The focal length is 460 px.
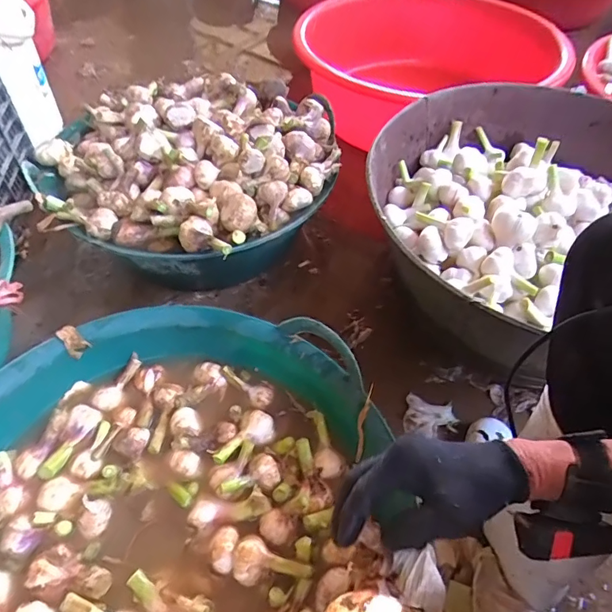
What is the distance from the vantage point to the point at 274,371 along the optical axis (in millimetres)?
644

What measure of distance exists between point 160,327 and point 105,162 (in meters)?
0.321

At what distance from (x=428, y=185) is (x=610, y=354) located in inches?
17.95

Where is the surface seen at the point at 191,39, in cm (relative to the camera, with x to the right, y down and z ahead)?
(-58.6, -135.7, 233.8)

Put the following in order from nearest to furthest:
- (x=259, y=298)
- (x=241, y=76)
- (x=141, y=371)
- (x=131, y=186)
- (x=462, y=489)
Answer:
(x=462, y=489), (x=141, y=371), (x=131, y=186), (x=259, y=298), (x=241, y=76)

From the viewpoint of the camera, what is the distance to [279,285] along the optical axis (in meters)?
0.910

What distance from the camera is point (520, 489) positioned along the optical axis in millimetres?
316

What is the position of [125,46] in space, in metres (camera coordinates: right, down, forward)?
(-0.598, -0.860, 1.520)

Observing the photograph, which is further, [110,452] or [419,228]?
[419,228]

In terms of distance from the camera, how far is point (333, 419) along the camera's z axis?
1.984 ft

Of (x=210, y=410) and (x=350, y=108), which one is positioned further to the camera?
(x=350, y=108)

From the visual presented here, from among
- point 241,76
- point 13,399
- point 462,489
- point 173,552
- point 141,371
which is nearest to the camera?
point 462,489

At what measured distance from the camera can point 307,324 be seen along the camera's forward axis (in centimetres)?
58.6

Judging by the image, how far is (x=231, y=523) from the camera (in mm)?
522

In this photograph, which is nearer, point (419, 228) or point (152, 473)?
point (152, 473)

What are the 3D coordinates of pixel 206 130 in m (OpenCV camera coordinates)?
(-0.170, -0.300, 0.781)

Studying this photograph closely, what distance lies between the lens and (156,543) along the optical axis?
509 mm

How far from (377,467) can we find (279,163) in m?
0.552

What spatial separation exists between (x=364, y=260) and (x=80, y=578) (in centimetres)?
65.3

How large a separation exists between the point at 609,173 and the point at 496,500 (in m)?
0.809

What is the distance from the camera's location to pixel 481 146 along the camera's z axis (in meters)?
0.906

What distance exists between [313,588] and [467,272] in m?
0.475

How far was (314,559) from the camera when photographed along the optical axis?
0.495m
